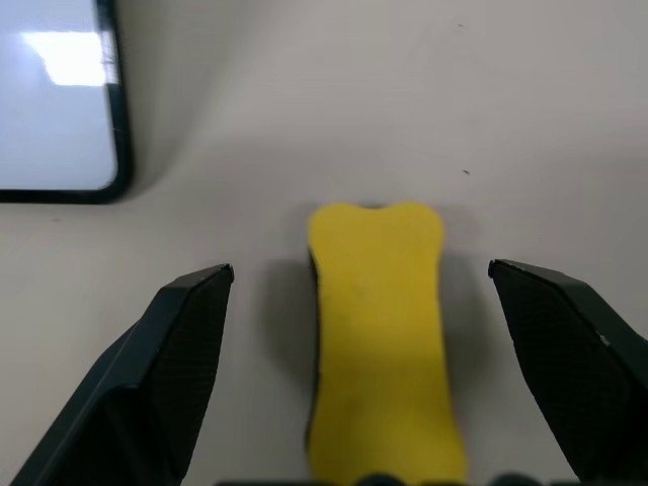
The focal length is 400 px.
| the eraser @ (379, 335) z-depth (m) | 0.09 |
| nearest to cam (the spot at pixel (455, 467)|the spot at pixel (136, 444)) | spot at pixel (136, 444) |
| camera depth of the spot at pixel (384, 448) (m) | 0.09 |
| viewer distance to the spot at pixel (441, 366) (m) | 0.09 |
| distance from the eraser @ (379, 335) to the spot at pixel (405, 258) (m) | 0.02 |
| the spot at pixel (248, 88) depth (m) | 0.11 |
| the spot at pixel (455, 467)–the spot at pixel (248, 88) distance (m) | 0.11 |
